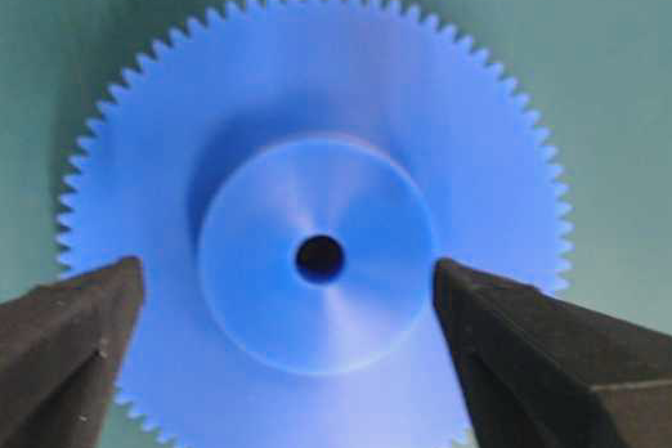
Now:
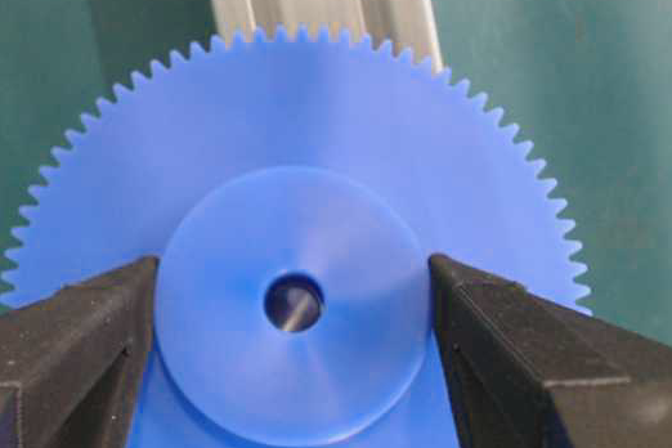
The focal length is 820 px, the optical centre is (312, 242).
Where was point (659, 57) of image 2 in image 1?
out of view
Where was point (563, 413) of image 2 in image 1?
on the gripper
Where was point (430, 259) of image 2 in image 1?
moved
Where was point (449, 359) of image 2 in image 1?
on the gripper
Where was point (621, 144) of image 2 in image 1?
out of view
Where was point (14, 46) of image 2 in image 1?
out of view
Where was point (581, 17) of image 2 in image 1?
out of view
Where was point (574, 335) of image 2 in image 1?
on the gripper
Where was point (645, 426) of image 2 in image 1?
on the gripper
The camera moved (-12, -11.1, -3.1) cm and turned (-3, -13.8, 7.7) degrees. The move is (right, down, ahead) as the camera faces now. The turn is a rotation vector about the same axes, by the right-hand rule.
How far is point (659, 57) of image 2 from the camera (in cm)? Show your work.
Match in image 1: out of view, so can't triangulate
Depth ≈ 21.3 cm
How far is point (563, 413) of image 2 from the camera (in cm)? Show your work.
Match in image 1: it moves with the camera, so can't triangulate
Depth ≈ 9.1 cm
